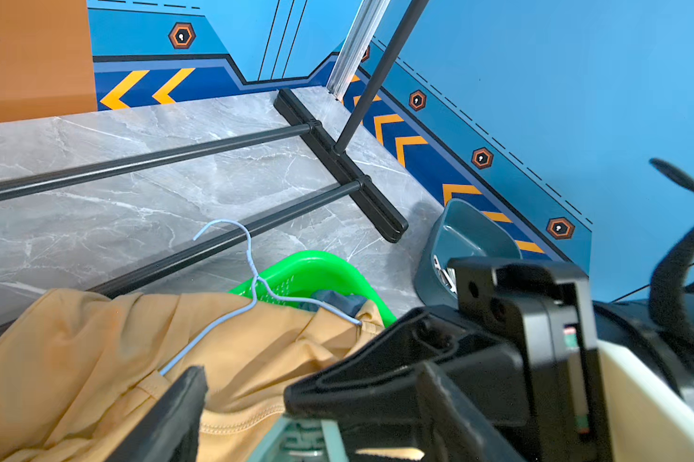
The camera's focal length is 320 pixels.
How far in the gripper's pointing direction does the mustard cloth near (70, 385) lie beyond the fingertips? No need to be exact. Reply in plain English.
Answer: Looks like 7 cm.
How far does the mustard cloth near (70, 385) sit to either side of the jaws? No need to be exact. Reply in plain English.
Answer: Just about 15 cm left.
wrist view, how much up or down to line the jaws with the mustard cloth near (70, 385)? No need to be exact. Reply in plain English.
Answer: 10 cm down in the wrist view.
